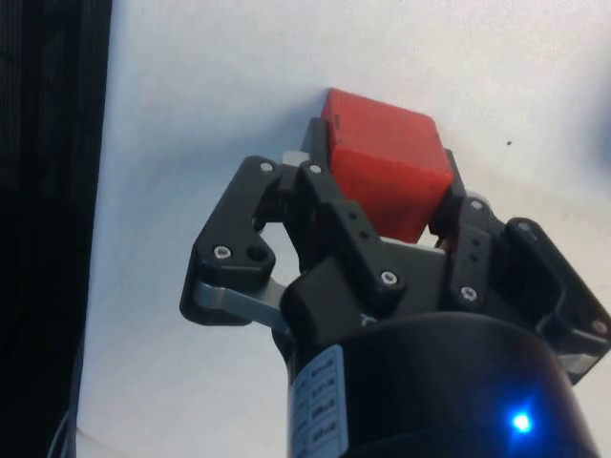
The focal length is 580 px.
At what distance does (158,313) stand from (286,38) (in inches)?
7.49

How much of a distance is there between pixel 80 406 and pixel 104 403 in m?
0.019

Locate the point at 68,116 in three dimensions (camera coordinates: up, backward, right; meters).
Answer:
(0.226, -1.081, -0.441)

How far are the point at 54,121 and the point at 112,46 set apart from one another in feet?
3.039

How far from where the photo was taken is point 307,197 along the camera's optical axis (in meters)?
0.188

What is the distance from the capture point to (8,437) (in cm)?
107.3

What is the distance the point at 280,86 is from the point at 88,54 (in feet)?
2.898

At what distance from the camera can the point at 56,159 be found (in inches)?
44.65

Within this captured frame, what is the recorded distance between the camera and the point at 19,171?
3.766ft

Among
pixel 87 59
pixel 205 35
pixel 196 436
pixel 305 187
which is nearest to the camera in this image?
pixel 305 187

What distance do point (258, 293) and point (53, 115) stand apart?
105.6 cm

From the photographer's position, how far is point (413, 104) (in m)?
0.264

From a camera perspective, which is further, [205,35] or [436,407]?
[205,35]

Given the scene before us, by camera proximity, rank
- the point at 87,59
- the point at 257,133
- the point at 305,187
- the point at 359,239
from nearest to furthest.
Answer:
the point at 359,239 < the point at 305,187 < the point at 257,133 < the point at 87,59

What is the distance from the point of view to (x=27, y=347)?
123.1 centimetres

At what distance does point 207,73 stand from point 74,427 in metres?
0.309

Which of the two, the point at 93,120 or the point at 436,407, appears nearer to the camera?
the point at 436,407

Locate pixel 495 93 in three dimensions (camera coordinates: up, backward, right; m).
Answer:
(0.065, -0.259, 0.083)

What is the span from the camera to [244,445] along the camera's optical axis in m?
0.450

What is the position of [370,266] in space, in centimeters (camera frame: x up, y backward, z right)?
(-0.7, -14.4, 1.6)

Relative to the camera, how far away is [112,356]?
15.14 inches

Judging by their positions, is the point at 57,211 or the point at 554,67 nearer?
the point at 554,67

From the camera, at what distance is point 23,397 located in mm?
1138
